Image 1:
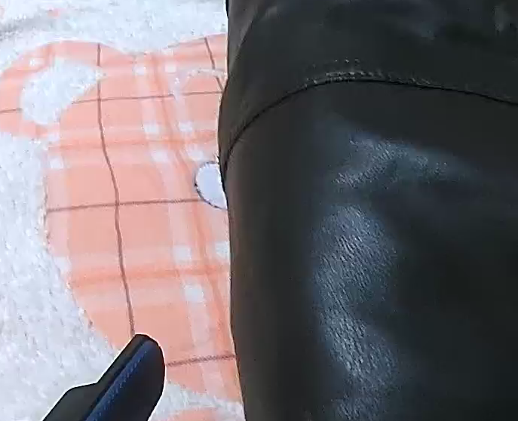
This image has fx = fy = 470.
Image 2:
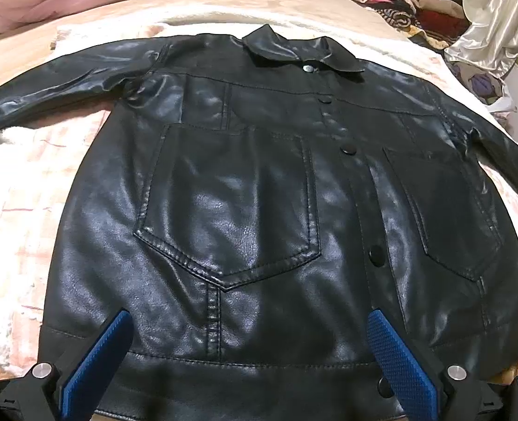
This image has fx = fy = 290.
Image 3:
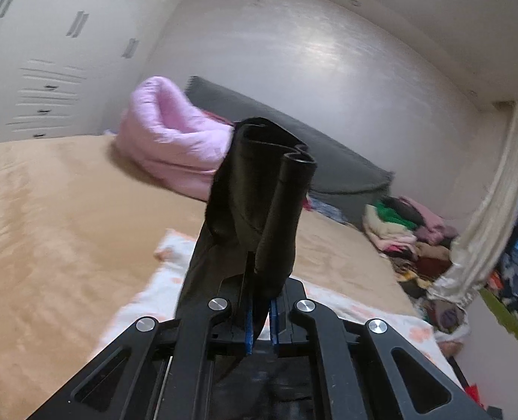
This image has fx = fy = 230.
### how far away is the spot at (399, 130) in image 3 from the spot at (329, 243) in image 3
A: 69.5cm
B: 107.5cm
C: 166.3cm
C

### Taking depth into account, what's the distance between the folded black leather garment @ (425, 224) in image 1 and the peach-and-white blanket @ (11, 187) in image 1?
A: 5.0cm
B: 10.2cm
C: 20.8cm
C

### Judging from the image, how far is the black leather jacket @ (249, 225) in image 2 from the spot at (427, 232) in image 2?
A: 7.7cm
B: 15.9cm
B

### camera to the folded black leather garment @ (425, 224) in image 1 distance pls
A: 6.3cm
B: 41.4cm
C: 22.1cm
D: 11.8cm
D

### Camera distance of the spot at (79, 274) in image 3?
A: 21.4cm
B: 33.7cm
B

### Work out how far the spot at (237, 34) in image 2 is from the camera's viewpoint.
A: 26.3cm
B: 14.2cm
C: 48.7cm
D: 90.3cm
C

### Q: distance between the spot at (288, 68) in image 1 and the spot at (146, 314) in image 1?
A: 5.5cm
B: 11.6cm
B

